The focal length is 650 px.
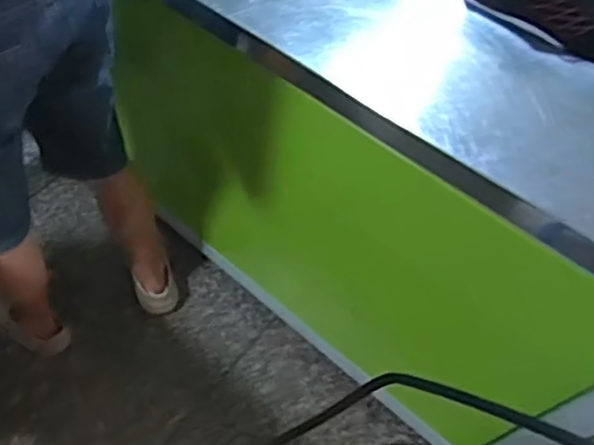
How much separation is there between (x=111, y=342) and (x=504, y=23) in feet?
3.180

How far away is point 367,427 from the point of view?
1344mm

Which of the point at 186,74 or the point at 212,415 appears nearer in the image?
the point at 186,74

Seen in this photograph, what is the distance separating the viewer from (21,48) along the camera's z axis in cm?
58.6

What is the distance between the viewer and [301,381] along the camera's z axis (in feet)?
4.437

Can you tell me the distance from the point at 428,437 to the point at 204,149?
68.5 centimetres

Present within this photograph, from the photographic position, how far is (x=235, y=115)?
107.1 centimetres

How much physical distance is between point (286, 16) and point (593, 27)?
353 millimetres

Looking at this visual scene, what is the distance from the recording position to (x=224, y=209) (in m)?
1.273

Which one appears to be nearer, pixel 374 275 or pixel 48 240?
pixel 374 275

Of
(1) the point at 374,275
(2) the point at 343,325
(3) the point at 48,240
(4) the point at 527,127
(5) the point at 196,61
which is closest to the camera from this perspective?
(4) the point at 527,127

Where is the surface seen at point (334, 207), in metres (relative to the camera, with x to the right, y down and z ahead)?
(0.049, -0.025, 1.110)

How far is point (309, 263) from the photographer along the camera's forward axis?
123.8cm

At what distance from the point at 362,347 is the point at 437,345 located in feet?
0.529

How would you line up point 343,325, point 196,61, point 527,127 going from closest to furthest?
point 527,127 → point 196,61 → point 343,325

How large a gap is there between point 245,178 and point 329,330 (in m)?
0.352

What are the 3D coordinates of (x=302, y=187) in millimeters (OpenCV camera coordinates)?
(-1, -59, 1117)

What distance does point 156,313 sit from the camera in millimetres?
1317

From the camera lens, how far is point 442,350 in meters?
1.156

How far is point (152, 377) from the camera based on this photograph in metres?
1.273

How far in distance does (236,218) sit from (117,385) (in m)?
0.401

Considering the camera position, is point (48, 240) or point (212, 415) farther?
point (48, 240)

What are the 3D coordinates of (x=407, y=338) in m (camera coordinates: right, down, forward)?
(0.171, 0.196, 1.196)
